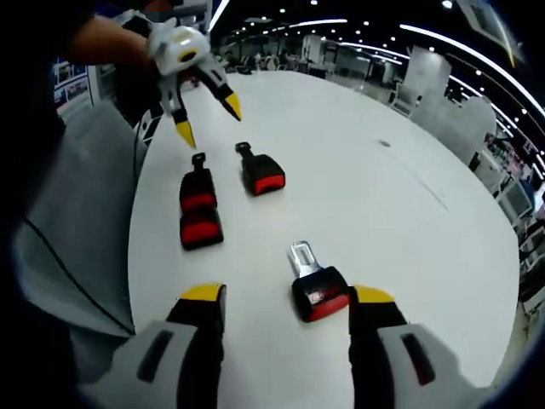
Subtracting the depth of the surface at (201, 250) from that of the surface at (412, 193) gives 0.101m.
In camera coordinates, the surface at (401, 126) has a depth of 0.600m.
The distance from the surface at (294, 336) to the surface at (251, 201) is 0.184m.
Between the surface at (251, 201) and the surface at (262, 311), the more distant from the lens is the surface at (251, 201).
Measured point to point, the surface at (201, 250) and the surface at (262, 311) are 0.102m apart.
The z-distance from the camera to the surface at (294, 336) is 0.146m.
Going straight from the surface at (409, 120) to the surface at (401, 126) covers 0.260m.
